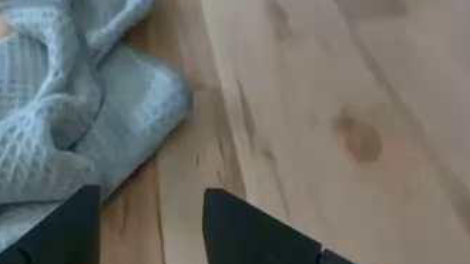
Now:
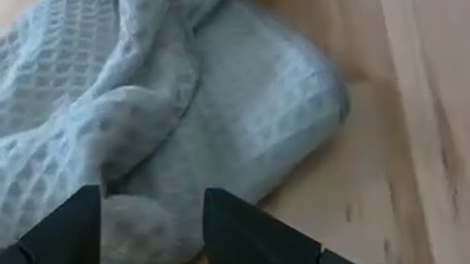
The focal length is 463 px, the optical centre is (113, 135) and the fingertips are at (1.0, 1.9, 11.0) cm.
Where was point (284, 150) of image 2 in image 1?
[157, 126]
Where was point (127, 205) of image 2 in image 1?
[68, 155]
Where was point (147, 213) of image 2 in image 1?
[78, 160]
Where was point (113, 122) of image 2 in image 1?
[55, 109]
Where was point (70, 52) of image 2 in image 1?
[15, 80]
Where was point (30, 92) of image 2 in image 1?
out of view
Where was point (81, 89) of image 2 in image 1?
[27, 102]
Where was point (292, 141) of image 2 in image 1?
[161, 121]
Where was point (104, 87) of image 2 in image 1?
[45, 94]
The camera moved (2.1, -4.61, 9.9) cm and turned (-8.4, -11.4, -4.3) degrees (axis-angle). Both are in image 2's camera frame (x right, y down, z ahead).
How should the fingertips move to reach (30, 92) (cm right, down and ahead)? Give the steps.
Match in image 1: out of view, so can't triangulate
Estimated depth: about 21.0 cm
Right of the camera = (x - centre x) * depth / focal length = (30 - 113) * 21.0 / 463 = -3.8 cm
Down from the camera = (y - centre y) * depth / focal length = (92 - 135) * 21.0 / 463 = -2.0 cm
From the fingertips = (right, down, depth) - fingertips = (-3.8, -2.0, 21.0) - (1.0, 1.9, 11.0) = (-4.8, -3.9, 10.0) cm
If I closed now, would that point be between the fingertips? no
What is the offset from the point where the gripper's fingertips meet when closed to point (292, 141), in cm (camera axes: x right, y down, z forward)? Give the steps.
Match in image 1: (161, 121)
Lens distortion: small
Without the rotation = (161, 121) rotated by (8.4, 11.4, 4.3) degrees = (263, 58)
Disparity in y = 58 - 141 = -83 px
Pixels from centre = 58 - 135 = -77 px
Depth = (focal length * move down - pixels from centre * move ahead) / disparity = (463 * (-4.61) - (-77) * 9.9) / (-83) = (-2134.43 - (-762.3)) / (-83) = -1372.13 / (-83) = 16.5 cm
Right of the camera = (x - centre x) * depth / focal length = (292 - 113) * 16.5 / 463 = 6.4 cm
Down from the camera = (y - centre y) * depth / focal length = (141 - 135) * 16.5 / 463 = 0.2 cm
From the fingertips = (right, down, depth) - fingertips = (6.4, 0.2, 16.5) - (1.0, 1.9, 11.0) = (5.4, -1.7, 5.5) cm
If I closed now, would that point be between the fingertips? no
